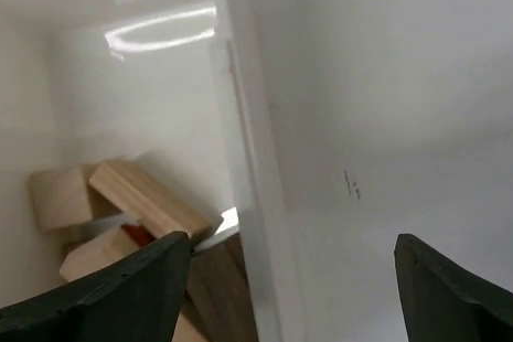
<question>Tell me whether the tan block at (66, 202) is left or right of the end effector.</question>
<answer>Left.</answer>
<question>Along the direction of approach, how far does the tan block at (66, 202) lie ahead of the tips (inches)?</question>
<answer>~2.0 in.</answer>
